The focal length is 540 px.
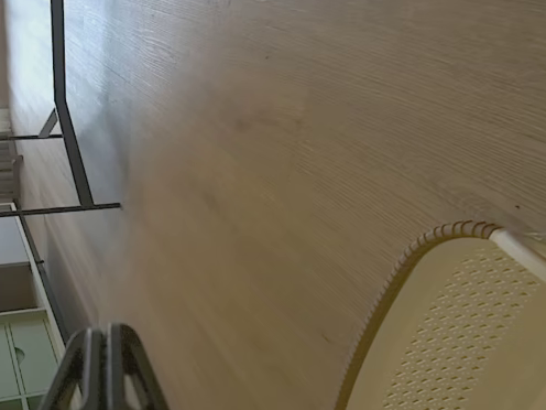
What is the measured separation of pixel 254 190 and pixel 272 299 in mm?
179

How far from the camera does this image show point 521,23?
0.550 m

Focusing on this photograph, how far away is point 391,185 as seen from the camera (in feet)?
2.240

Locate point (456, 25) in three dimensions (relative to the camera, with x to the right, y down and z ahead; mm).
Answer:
(165, -168, 603)

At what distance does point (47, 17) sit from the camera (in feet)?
7.092

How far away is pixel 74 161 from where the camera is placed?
1.604m

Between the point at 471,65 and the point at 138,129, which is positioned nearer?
the point at 471,65

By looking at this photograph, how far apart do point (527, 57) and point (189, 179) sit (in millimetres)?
696

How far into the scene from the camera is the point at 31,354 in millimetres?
1677

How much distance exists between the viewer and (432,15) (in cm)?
62.6

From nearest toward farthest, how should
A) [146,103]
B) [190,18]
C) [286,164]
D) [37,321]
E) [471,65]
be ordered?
[471,65], [286,164], [190,18], [146,103], [37,321]

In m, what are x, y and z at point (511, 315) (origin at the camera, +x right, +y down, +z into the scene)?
(0.177, 0.087, 0.484)

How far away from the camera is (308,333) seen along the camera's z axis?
82.6 centimetres

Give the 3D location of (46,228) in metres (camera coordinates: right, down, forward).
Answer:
(-1.102, 0.108, 2.557)

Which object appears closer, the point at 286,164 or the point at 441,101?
the point at 441,101

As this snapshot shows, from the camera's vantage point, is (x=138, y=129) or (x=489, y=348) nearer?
(x=489, y=348)

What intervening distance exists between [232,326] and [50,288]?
75.29 inches

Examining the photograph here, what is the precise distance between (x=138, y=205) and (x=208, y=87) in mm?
494

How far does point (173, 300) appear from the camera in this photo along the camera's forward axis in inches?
49.06

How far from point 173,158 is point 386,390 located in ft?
2.637

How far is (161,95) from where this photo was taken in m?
1.239

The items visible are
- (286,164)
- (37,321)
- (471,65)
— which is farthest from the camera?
(37,321)
